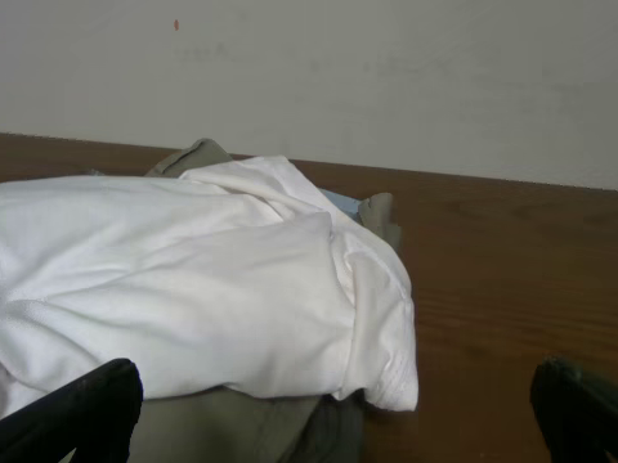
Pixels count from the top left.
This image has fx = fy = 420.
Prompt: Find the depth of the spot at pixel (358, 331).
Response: 215 millimeters.

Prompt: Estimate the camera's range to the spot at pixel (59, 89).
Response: 589 millimeters.

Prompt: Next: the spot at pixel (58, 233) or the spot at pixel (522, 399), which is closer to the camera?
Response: The spot at pixel (58, 233).

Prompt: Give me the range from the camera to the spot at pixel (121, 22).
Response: 540 millimeters.

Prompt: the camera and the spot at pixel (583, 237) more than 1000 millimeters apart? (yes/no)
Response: No.

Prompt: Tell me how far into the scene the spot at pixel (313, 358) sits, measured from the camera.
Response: 203 millimeters.

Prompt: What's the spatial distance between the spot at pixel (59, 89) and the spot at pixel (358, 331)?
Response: 576 millimeters.

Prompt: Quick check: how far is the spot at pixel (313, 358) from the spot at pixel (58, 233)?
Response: 154 millimeters.

